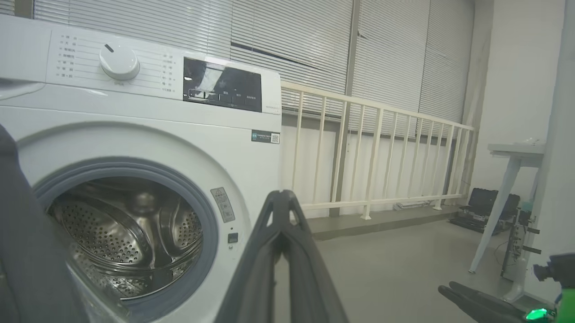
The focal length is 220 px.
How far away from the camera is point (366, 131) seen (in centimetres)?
173.0

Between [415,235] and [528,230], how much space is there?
2.630 ft

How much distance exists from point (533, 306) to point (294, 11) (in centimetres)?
204.0

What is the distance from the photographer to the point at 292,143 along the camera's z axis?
153.7cm

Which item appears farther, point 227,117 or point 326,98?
point 326,98

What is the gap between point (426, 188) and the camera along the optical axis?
2173mm

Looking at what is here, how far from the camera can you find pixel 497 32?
2141mm

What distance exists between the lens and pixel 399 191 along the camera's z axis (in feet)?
6.556

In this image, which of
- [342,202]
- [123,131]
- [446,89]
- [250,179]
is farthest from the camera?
[446,89]

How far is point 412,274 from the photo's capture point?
1.216 metres

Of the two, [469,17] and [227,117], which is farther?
[469,17]

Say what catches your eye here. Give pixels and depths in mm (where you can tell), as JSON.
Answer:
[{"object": "white table leg", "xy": [495, 213]}, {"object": "white railing", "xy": [373, 157], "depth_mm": 1775}]

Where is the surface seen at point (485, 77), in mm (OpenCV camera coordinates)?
(2067, -1011, 2256)

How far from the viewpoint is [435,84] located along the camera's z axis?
6.960ft

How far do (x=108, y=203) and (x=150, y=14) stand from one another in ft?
3.442

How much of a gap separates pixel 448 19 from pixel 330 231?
2.334 metres

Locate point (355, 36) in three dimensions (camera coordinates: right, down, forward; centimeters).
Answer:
(49.8, -103.5, 165.1)

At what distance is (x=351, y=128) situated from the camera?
66.22 inches
